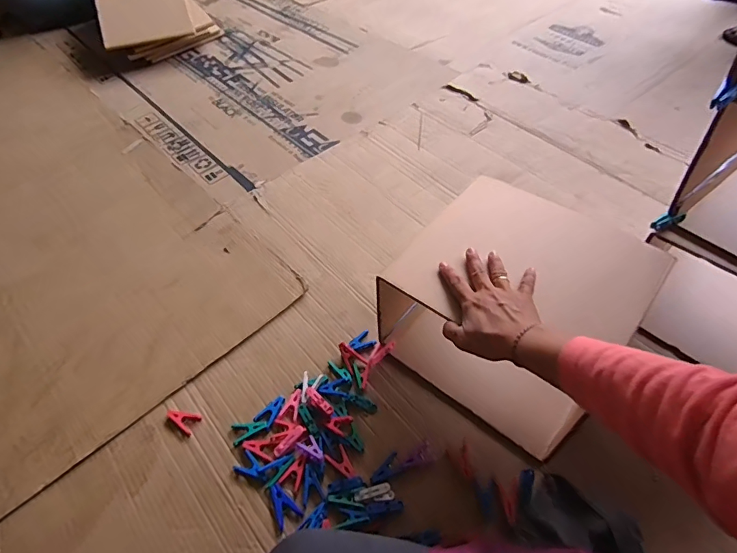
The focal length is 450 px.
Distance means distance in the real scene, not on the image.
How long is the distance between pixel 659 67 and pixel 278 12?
3.807 ft

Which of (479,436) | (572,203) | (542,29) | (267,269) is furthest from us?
(542,29)

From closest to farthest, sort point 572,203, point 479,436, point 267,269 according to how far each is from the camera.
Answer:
point 479,436, point 267,269, point 572,203

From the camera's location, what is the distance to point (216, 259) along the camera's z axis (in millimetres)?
877

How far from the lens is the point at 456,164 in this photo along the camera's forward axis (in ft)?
3.34

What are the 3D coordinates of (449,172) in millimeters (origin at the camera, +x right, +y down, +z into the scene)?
(181, -231, 1003)

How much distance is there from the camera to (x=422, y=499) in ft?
1.98

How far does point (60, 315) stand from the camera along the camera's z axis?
2.710ft

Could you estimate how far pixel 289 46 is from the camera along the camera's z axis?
4.478 feet

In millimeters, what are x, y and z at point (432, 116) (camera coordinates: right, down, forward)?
(159, -400, 1124)

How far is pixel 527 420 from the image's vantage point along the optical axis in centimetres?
66.4

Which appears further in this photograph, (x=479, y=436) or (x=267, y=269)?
(x=267, y=269)

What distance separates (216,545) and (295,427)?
6.83 inches

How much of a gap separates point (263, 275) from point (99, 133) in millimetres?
664

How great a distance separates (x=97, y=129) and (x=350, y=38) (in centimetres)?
76.3

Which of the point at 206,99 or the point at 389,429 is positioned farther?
the point at 206,99

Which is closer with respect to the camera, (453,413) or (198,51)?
(453,413)

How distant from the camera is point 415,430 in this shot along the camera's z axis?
0.66 metres

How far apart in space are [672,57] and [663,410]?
1.21 metres

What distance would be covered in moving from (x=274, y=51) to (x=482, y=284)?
1.14 metres

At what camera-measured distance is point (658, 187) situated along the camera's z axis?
0.93 meters

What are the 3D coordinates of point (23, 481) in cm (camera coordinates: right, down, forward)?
(-48.8, 28.9, 63.7)

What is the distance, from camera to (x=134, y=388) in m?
0.72
